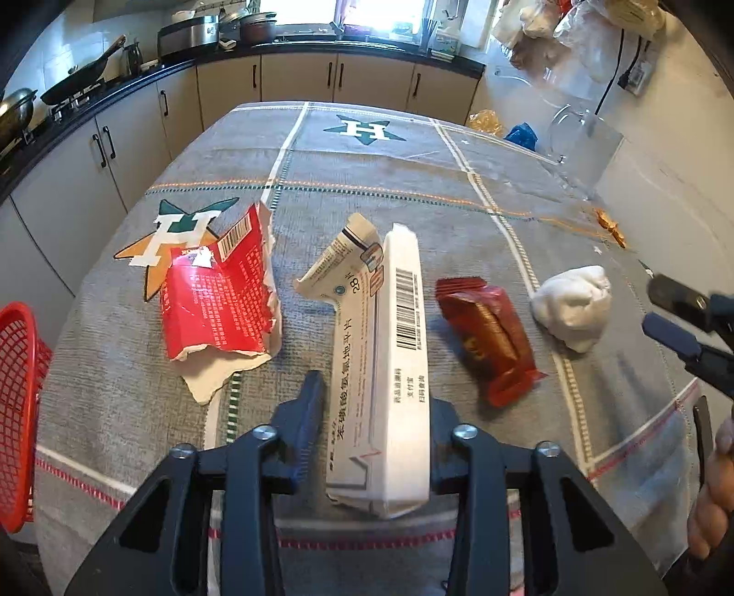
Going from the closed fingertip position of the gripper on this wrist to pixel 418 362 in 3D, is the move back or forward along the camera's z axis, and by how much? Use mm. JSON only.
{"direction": "back", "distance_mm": 48}

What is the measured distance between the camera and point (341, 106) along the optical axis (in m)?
0.371

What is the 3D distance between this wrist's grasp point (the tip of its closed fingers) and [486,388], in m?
0.069

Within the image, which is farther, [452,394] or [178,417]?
[452,394]

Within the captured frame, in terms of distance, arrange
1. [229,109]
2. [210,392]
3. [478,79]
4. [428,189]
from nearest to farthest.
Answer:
1. [210,392]
2. [428,189]
3. [478,79]
4. [229,109]

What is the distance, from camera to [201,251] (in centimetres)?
14.9

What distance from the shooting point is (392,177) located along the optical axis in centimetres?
24.9

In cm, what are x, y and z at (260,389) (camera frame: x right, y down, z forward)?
(-4.9, 4.0, 12.2)

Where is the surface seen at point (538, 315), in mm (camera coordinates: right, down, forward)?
(121, 8, 171)

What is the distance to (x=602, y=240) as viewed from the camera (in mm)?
277

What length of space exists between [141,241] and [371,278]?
0.181 metres

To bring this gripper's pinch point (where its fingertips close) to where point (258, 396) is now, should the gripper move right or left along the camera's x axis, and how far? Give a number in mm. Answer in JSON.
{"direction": "left", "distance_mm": 50}

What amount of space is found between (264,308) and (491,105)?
4.440 feet

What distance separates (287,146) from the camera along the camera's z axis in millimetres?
263

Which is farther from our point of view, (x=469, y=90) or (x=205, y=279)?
(x=469, y=90)

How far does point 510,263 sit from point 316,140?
243 mm

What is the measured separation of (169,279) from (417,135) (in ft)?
1.156

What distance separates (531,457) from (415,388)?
4.2 cm

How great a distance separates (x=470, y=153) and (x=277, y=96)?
1.246 metres

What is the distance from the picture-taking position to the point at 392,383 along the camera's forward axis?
7.6 cm

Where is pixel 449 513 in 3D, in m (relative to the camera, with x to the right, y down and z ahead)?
(0.039, 0.096, 0.099)

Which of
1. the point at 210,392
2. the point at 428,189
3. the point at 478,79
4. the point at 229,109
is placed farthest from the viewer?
the point at 229,109

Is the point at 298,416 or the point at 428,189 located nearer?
the point at 298,416

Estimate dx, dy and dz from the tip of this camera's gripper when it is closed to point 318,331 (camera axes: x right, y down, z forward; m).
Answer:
(-0.024, -0.021, 0.014)

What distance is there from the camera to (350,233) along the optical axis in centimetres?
11.7

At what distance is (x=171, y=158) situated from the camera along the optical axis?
93.2cm

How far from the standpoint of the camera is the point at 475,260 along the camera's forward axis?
198 mm
